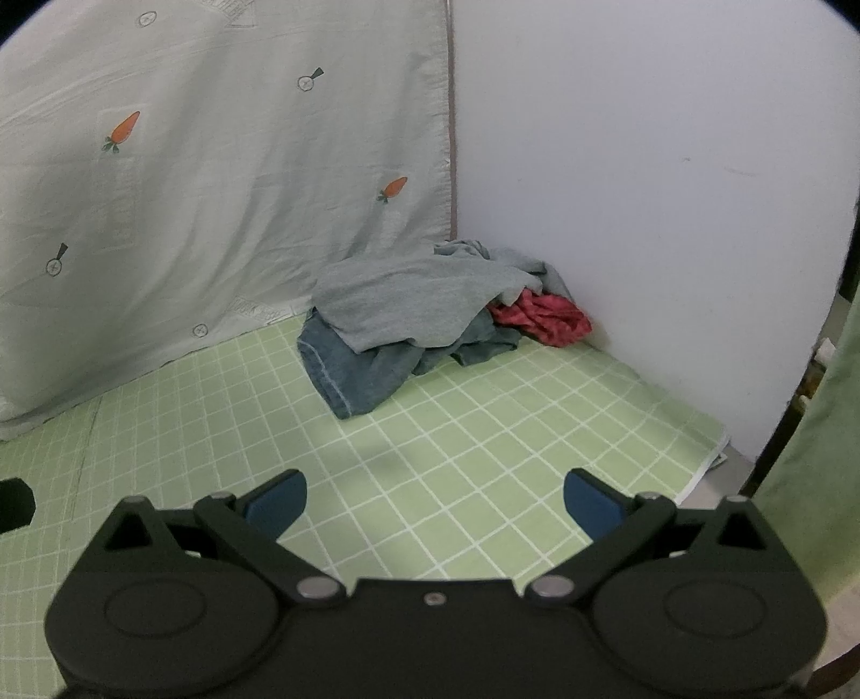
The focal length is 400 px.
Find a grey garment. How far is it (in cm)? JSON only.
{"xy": [425, 299], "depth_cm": 47.8}
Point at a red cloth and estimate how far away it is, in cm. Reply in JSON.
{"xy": [551, 319], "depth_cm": 53.3}
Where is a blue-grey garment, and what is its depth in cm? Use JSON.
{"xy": [353, 382], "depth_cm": 46.6}
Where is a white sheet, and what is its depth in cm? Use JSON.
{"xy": [249, 173], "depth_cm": 50.7}
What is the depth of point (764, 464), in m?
0.339
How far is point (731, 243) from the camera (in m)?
0.315
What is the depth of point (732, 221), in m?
0.304
